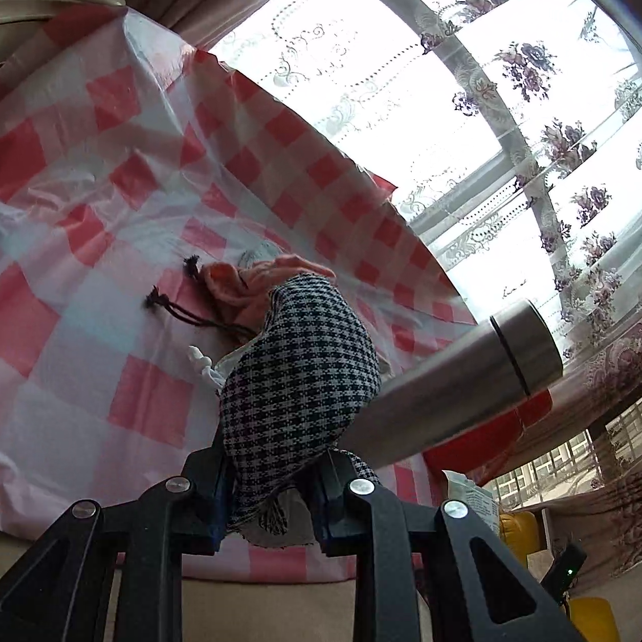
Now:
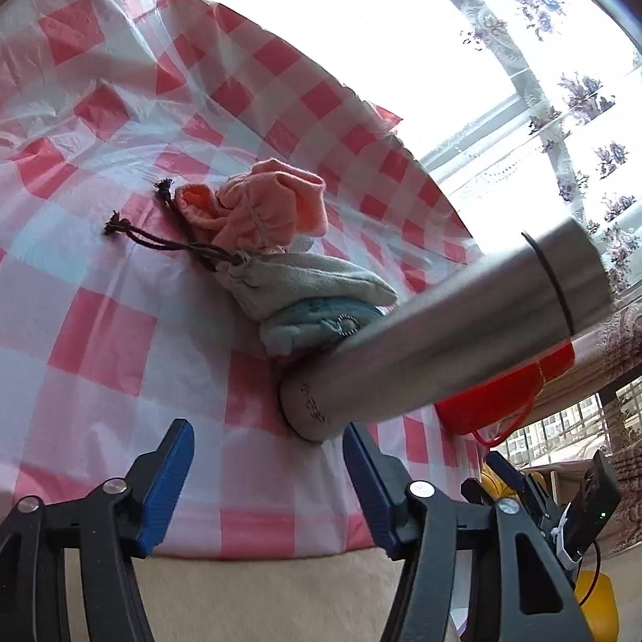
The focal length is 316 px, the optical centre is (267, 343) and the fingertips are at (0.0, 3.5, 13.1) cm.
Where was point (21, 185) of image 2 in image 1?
[69, 252]
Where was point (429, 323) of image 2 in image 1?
[414, 390]
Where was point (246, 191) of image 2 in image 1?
[272, 282]
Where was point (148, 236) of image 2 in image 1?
[185, 312]
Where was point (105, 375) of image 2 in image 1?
[154, 432]
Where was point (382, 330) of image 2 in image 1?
[378, 397]
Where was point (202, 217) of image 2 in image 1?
[227, 294]
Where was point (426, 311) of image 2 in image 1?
[413, 383]
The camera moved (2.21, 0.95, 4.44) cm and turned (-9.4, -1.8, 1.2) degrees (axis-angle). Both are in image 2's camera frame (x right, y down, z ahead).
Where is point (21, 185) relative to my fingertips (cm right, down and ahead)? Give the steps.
Match in image 1: (69, 252)
Lens distortion: too large to triangulate
Estimated depth ≈ 14.7 cm
Right of the camera ≈ -17.0 cm
Down from the camera ≈ -10.9 cm
Offset = (right, down, depth) - fingertips = (-17.0, -10.9, 14.7) - (0.0, 3.5, 13.1) = (-17.0, -14.4, 1.6) cm
If I closed now, would that point be between the fingertips? no
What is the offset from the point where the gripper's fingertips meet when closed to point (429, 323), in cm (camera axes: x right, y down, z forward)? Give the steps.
Match in image 1: (414, 390)
Lens distortion: too large to triangulate
Estimated depth ≈ 14.4 cm
Right of the camera ≈ 8.2 cm
Down from the camera ≈ -1.0 cm
Offset = (right, down, depth) - fingertips = (8.2, -1.0, 14.4) - (0.0, 3.5, 13.1) = (8.2, -4.5, 1.3) cm
If I closed now, would that point be between the fingertips? no
